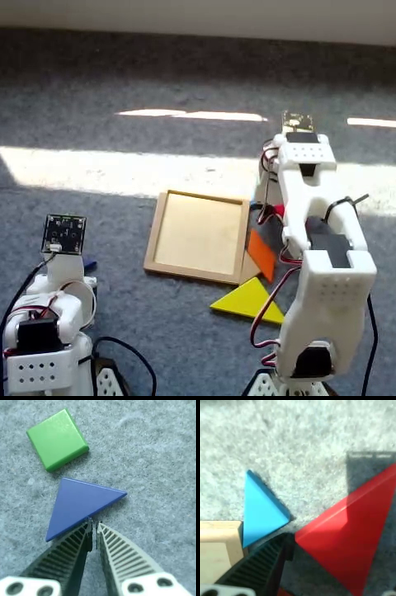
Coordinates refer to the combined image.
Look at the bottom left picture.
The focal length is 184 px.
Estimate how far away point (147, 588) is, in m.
0.069
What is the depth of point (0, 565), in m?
0.137
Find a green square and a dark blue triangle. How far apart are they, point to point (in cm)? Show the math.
Green square: at (57, 438), depth ≈ 13.4 cm
Dark blue triangle: at (80, 504), depth ≈ 12.7 cm
Difference in the image plane ≈ 5.1 cm
Depth difference = 13.4 - 12.7 = 0.7 cm
Total distance = sqrt(difference in the image plane^2 + depth difference^2) = sqrt(5.1^2 + 0.7^2) = 5.1 cm
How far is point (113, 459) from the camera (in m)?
0.138
